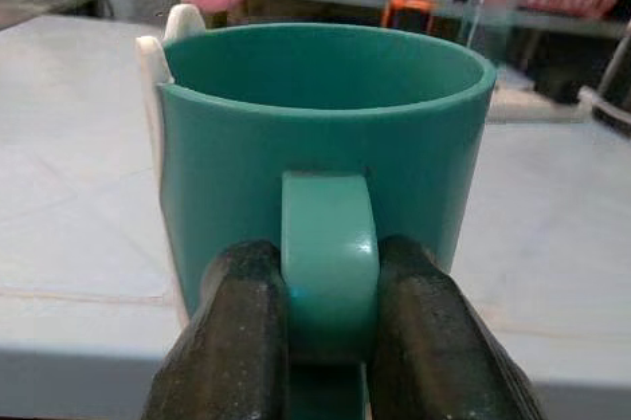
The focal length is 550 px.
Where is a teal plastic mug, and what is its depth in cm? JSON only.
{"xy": [316, 138], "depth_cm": 9.1}
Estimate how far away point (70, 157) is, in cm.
37.7
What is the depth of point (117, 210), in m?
0.320
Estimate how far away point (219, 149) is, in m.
0.097
